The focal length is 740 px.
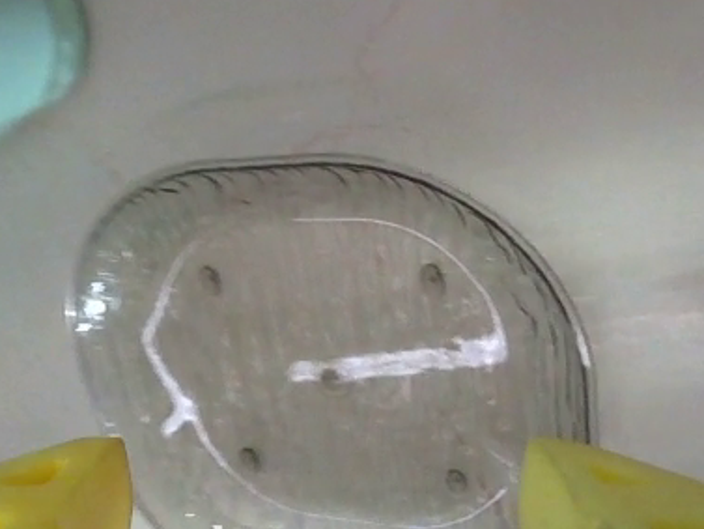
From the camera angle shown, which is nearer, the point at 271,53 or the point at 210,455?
the point at 271,53

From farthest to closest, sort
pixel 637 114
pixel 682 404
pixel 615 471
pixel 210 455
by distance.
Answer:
pixel 210 455 → pixel 682 404 → pixel 637 114 → pixel 615 471

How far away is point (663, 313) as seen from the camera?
0.587 feet

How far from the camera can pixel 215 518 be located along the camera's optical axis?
25.5 cm

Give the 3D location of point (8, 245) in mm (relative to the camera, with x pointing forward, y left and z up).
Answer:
(235, 113, 6)

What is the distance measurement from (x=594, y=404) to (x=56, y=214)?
16.4cm

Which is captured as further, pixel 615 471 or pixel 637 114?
pixel 637 114

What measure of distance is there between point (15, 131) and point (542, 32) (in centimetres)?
15.3

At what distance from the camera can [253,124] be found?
19.0 centimetres

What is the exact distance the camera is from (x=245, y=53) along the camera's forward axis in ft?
0.598

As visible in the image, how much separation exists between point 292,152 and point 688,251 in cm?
9.8

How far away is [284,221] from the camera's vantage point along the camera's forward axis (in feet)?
0.649

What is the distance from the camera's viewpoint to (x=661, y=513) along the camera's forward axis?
7.5 centimetres

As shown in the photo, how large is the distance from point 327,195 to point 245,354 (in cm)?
6.0

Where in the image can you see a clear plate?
[331, 391]

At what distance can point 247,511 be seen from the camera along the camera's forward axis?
0.812 feet

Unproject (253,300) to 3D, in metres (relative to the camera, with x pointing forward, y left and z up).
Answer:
(0.212, 0.029, -0.010)

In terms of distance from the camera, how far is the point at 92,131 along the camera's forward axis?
206 mm
